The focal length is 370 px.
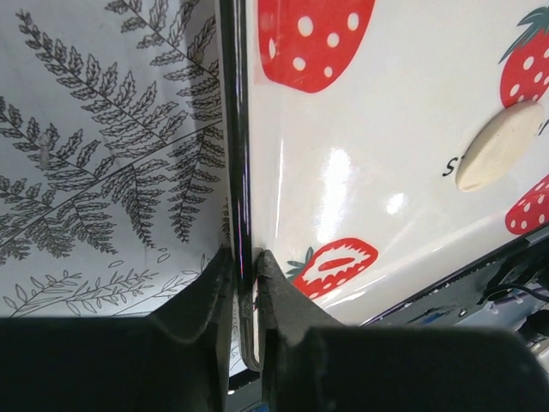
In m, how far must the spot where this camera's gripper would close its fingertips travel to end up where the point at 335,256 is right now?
0.061

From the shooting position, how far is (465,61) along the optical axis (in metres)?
0.147

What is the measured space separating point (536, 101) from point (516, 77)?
0.033 metres

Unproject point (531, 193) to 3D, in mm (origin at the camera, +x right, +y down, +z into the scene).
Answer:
(188, -9, 282)

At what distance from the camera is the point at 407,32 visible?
0.402 feet

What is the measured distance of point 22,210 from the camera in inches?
3.67

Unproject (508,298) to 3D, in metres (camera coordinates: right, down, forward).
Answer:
(0.280, 0.111, 0.458)

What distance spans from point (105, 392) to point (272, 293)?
2.64 inches

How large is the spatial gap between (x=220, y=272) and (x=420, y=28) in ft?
0.336

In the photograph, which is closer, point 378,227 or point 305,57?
point 305,57

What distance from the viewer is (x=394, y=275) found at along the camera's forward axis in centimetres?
24.9

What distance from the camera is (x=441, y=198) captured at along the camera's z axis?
0.694 feet

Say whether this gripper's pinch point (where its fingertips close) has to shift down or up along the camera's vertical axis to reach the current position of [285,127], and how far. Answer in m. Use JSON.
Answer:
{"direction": "up", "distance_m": 0.046}

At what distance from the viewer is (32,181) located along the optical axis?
9.0 centimetres

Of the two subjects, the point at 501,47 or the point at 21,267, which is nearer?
the point at 21,267

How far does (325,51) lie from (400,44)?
3.0cm

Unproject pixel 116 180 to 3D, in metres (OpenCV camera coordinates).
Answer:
(-0.045, -0.007, 0.103)

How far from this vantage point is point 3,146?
0.268 ft

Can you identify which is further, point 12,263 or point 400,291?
point 400,291

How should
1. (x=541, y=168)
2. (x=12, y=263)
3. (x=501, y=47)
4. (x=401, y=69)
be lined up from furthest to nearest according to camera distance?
(x=541, y=168) > (x=501, y=47) > (x=401, y=69) > (x=12, y=263)

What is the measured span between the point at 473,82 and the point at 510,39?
0.065ft

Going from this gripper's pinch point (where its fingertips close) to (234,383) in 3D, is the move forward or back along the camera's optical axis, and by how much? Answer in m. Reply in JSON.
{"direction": "forward", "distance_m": 0.088}

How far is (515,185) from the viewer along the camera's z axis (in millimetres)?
256

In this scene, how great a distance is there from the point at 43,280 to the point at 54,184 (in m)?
0.037

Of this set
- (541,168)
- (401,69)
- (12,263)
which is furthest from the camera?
(541,168)

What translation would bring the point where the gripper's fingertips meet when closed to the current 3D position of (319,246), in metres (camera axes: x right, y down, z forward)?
(0.034, -0.001, 0.028)

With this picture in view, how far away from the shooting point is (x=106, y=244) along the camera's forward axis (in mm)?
115
